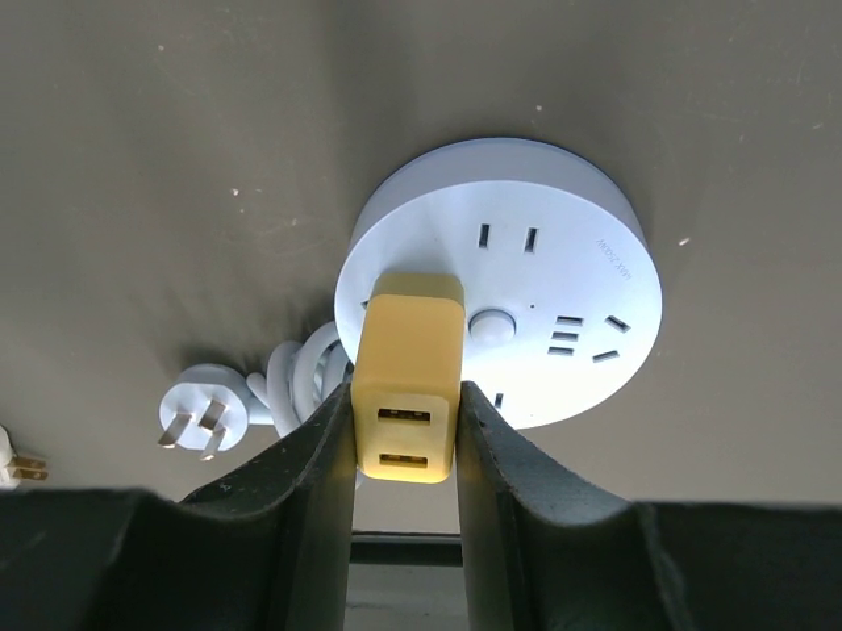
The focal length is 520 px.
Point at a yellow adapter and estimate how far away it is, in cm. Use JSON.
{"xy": [408, 371], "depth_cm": 12.5}
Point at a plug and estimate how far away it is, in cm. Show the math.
Location: (203, 413)
Opposite edges: (192, 449), (220, 366)
Size in the image = sqrt((220 - 192)^2 + (449 - 366)^2) = 88 px
Real size ≈ 3.7 cm
Distance = focal length * real size / size in the image = 520 * 3.7 / 88 = 21.9 cm
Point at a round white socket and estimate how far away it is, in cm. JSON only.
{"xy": [519, 217], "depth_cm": 13.5}
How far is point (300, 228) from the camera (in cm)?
17.8
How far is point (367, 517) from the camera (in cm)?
30.6
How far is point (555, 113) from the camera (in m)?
0.145
